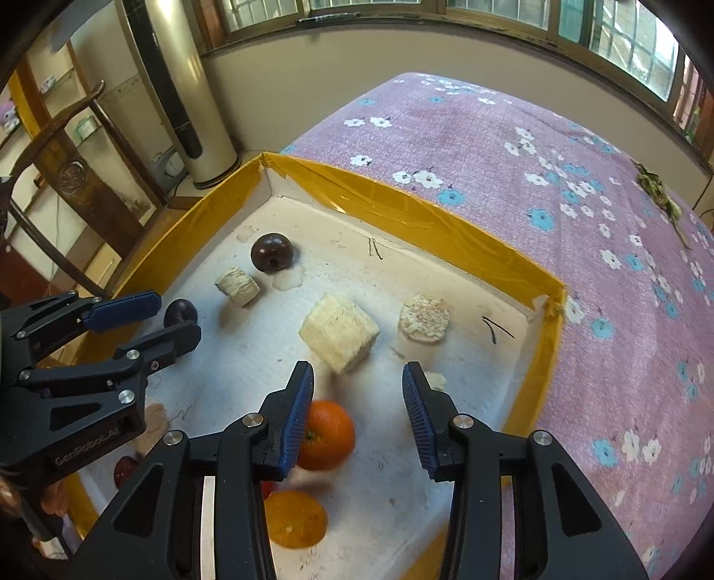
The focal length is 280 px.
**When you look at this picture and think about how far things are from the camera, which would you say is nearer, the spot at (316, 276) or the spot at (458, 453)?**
the spot at (458, 453)

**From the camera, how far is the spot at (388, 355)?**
approx. 5.8 in

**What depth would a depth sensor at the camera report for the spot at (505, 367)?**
approx. 5.5 in

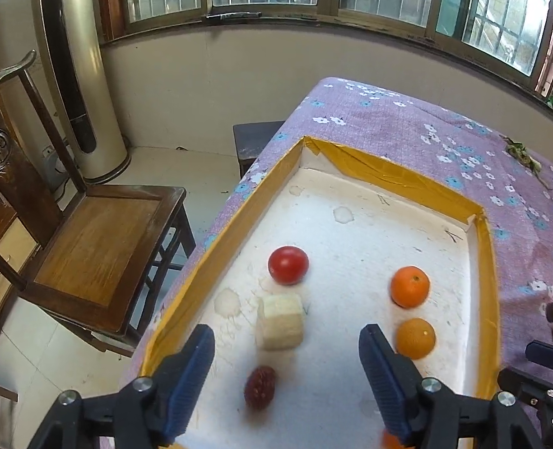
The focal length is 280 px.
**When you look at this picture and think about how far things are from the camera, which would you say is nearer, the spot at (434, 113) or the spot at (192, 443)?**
the spot at (192, 443)

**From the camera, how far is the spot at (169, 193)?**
approx. 28.5 in

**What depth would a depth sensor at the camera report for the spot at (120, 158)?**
approx. 63.4 in

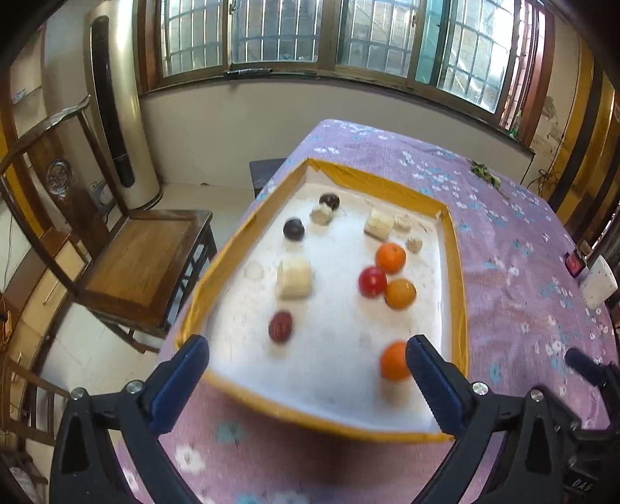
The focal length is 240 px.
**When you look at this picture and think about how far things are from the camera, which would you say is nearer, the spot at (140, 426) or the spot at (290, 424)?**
the spot at (140, 426)

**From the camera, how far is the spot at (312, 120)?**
approx. 46.5 in

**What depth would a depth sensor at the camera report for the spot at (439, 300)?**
approx. 9.5 in

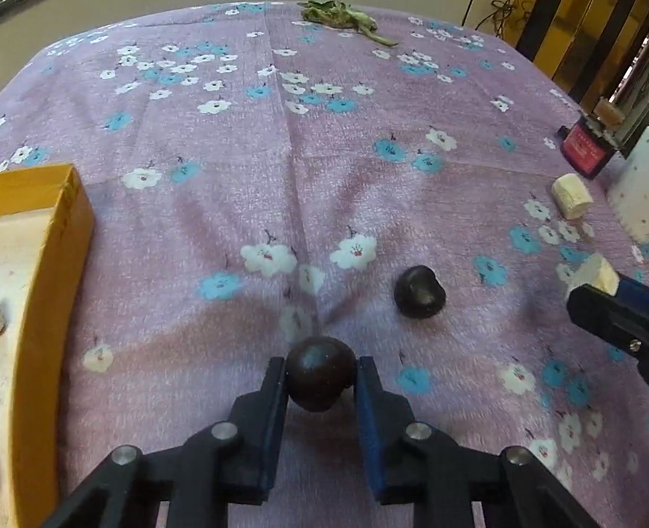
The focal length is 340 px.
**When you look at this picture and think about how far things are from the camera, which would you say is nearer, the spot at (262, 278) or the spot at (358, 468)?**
the spot at (358, 468)

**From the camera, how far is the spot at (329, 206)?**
approx. 7.6 in

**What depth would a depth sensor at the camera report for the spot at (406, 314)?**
approx. 6.4 in

